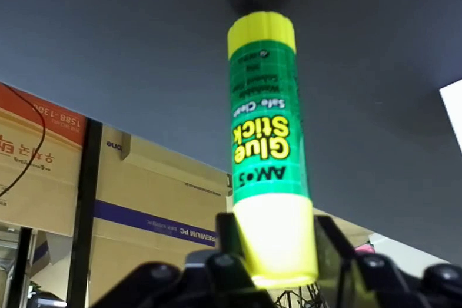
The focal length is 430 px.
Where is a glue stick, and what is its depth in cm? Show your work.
Pixel: (266, 116)
Opposite edges: (232, 154), (304, 146)
Size in pixels = √((304 - 232)² + (154 - 146)²) = 72 px
True size ≈ 2.8 cm
Distance = focal length × true size / size in pixels = 430 × 2.8 / 72 = 16.7 cm
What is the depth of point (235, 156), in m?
0.171
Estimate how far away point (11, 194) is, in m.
1.157
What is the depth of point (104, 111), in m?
0.264
